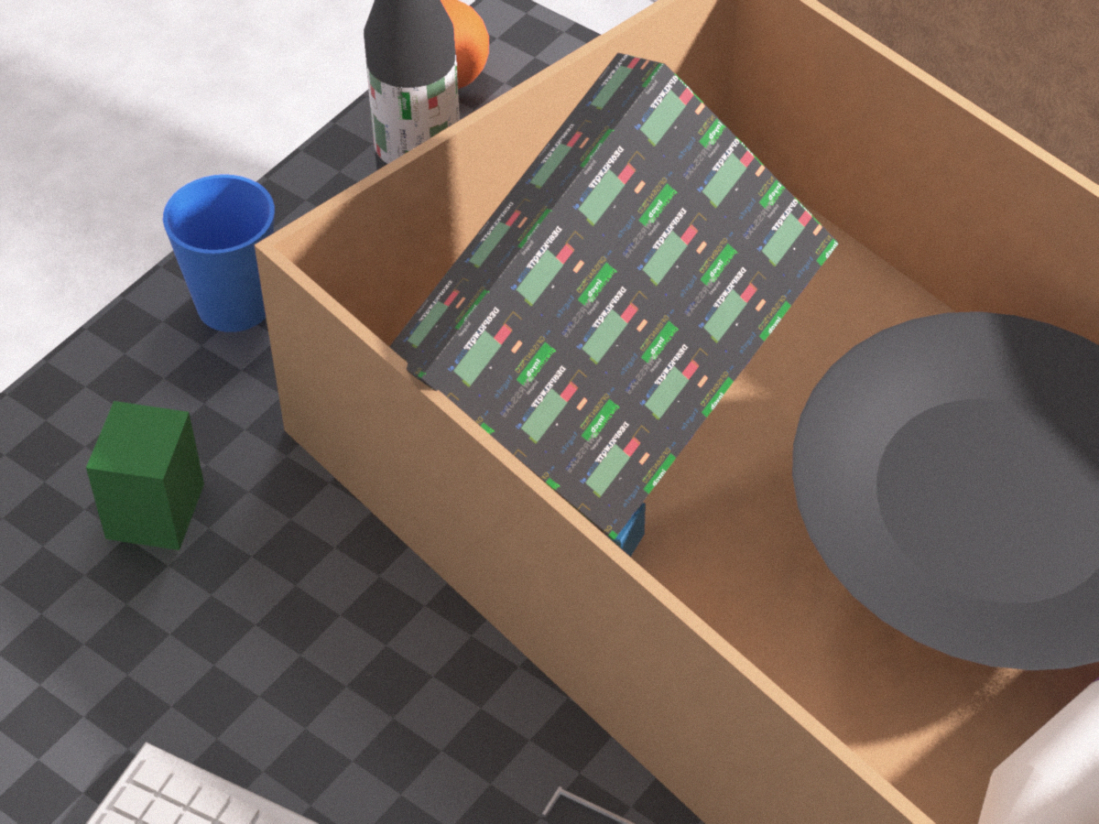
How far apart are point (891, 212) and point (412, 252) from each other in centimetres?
32.6

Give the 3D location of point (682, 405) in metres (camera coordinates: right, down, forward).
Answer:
(0.078, -0.004, 1.298)

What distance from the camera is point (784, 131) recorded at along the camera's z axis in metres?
1.518

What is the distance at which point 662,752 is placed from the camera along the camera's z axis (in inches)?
48.36

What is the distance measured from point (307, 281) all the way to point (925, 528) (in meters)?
0.383

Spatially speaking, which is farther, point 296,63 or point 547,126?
point 296,63

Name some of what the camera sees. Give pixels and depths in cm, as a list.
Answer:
- box [616,291]: 125.6 cm
- cup [220,226]: 147.4 cm

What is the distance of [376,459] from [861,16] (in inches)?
34.22

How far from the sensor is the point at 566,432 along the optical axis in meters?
1.265

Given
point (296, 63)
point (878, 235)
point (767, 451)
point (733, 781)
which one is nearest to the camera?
point (733, 781)

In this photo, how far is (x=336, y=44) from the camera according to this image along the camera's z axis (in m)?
2.841

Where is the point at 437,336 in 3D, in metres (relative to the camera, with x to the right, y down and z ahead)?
(-0.062, -0.042, 1.226)

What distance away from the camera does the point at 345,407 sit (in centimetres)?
131.8

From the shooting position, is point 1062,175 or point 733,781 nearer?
point 733,781

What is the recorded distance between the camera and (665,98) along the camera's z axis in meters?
1.239

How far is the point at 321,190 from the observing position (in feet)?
5.126

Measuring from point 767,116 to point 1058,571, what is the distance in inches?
16.44

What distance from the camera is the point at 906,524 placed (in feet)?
4.187
